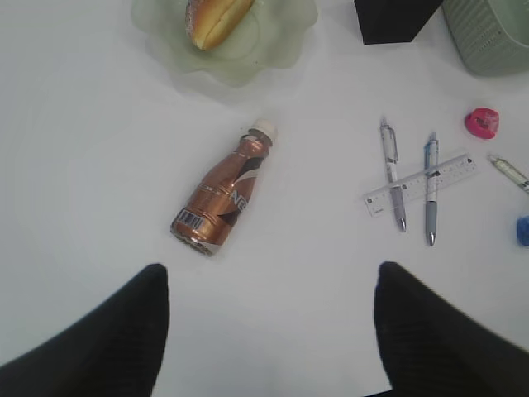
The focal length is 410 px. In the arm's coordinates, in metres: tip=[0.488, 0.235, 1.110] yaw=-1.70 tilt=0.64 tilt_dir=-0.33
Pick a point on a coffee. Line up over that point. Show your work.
Coffee: at (224, 193)
Going straight down, the gripper lands at: (221, 293)
Error right in the picture ≈ -0.004 m
Error up in the picture ≈ 0.100 m
Picture right, in the arm's axes = (cos(yaw), sin(yaw)) = (cos(-1.70), sin(-1.70)) = (-0.129, -0.992)
Picture up, in the arm's axes = (-sin(yaw), cos(yaw)) = (0.992, -0.129)
Move = error right × picture right + error up × picture up = -0.004 × (-0.129, -0.992) + 0.100 × (0.992, -0.129) = (0.100, -0.009) m
New position = tip + move = (0.488, 0.235) + (0.100, -0.009) = (0.588, 0.226) m
Distance to move = √(0.100² + (-0.009)²) = 0.100 m
Already lined up (within 0.02 m)? 0.100 ≥ 0.02, so no
